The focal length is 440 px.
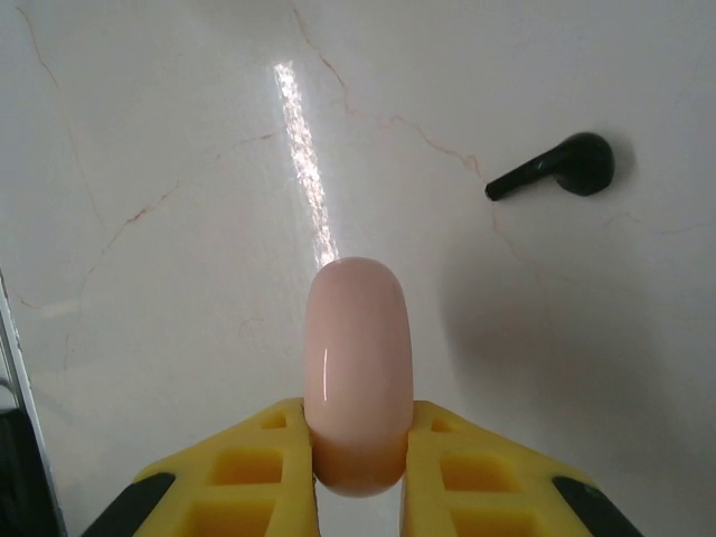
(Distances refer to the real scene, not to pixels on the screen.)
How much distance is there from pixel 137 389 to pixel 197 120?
0.132 m

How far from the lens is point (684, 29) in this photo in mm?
108

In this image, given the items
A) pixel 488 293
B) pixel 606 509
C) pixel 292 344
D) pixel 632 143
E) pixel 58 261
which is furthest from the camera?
pixel 58 261

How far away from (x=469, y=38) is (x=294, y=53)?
0.199 ft

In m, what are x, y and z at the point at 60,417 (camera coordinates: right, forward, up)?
(-0.164, 0.243, -0.085)

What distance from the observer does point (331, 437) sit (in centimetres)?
7.3

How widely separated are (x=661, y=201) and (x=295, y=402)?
106mm

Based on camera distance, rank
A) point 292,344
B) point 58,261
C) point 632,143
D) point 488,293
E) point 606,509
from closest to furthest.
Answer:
point 606,509 → point 632,143 → point 488,293 → point 292,344 → point 58,261

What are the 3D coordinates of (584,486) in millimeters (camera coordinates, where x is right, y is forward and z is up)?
(32, 60, -30)

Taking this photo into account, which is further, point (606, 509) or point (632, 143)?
point (632, 143)

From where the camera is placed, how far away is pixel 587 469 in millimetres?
131

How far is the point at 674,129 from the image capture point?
4.38 inches

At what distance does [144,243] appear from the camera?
19.7 centimetres

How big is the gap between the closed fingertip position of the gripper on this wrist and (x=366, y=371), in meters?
0.025

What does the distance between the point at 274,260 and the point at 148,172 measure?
0.243ft

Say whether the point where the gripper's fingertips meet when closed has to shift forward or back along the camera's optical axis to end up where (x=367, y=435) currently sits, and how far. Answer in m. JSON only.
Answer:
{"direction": "back", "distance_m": 0.021}

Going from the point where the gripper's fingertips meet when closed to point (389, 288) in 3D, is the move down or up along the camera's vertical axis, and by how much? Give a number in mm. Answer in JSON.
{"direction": "up", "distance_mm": 30}

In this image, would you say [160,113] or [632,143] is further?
[160,113]

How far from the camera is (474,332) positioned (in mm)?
140

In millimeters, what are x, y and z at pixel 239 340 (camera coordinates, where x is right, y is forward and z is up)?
(-47, 180, -30)

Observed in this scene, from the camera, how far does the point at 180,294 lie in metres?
0.191

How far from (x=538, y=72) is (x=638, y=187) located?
42mm

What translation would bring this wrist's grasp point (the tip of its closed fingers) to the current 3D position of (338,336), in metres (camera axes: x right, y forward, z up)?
(-0.004, -0.016, 0.022)

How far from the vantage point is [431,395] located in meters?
0.148

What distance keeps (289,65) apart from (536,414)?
0.469 ft

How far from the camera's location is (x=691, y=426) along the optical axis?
0.118 metres

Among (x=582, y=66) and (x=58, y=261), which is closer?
(x=582, y=66)
